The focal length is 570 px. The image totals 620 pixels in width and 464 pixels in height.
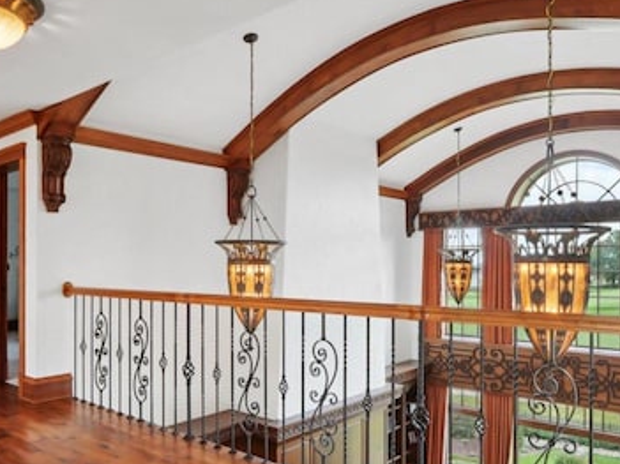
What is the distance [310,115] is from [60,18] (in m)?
3.35

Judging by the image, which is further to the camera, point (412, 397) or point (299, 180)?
point (412, 397)

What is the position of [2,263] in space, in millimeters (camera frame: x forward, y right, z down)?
(5374, -2785, 302)

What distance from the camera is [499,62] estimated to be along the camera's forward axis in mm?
5200

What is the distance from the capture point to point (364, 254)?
6.91 metres

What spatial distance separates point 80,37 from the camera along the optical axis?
10.6ft

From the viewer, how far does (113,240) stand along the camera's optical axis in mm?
5176

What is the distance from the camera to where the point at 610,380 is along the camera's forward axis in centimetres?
685

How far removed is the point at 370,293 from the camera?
693cm

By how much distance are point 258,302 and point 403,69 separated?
3.23 metres

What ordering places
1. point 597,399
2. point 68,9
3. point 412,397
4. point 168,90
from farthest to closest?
point 412,397 > point 597,399 > point 168,90 > point 68,9

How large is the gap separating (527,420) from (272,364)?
4356 millimetres

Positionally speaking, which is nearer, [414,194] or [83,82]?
[83,82]

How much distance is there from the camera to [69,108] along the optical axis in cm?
448

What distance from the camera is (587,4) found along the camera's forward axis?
3.43 m

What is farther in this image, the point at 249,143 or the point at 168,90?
the point at 249,143

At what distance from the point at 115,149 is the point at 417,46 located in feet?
9.10

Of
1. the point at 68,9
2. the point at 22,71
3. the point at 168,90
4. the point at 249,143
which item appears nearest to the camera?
the point at 68,9

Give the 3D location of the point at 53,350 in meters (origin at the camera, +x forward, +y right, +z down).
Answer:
(4.71, -2.06, 0.97)

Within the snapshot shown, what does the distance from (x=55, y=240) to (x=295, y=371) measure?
2.66 meters

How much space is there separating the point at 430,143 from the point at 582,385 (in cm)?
374

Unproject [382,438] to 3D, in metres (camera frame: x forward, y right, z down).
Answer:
(6.97, 0.92, 2.60)

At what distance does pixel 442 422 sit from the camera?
8517 millimetres
